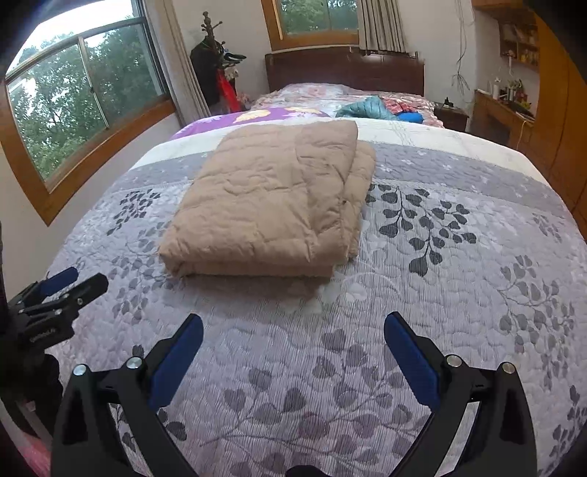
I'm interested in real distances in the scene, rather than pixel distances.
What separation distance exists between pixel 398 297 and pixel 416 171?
24.8 centimetres

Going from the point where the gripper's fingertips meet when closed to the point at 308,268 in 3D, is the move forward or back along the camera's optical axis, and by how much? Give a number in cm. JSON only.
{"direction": "forward", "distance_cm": 10.3}

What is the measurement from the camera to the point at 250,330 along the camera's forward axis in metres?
0.22

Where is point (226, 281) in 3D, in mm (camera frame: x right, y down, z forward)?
(-81, 36, 261)

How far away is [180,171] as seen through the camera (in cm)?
51.1

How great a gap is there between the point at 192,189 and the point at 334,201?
0.20 m

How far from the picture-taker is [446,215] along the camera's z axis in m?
0.27

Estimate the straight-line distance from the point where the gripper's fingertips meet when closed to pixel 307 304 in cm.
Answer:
10.0

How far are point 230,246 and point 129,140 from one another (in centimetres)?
174.9

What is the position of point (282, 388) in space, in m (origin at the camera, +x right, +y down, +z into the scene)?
(-0.011, 0.124, 0.177)

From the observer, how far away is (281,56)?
188.7 centimetres

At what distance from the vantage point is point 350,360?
184 mm

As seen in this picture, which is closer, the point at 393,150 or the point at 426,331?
the point at 426,331

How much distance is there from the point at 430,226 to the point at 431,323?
0.441ft

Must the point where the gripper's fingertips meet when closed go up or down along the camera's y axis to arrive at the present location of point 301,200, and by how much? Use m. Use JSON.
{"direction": "up", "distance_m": 0.091}

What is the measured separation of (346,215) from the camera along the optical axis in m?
0.23

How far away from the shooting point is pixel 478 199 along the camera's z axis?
0.28 meters

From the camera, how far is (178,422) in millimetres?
157

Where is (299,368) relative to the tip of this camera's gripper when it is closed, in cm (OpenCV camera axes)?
(0.3, 7.0, 5.8)

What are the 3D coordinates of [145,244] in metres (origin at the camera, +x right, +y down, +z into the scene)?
(-0.260, -0.012, 0.333)

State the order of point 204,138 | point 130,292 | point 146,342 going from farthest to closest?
point 204,138 → point 130,292 → point 146,342

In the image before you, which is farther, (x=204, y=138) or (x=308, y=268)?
(x=204, y=138)

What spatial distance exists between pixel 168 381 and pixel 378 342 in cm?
17.9

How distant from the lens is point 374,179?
0.34 m

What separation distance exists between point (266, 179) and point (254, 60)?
2826 millimetres

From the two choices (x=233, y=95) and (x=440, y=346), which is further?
(x=233, y=95)

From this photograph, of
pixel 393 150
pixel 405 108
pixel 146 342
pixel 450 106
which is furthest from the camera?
pixel 450 106
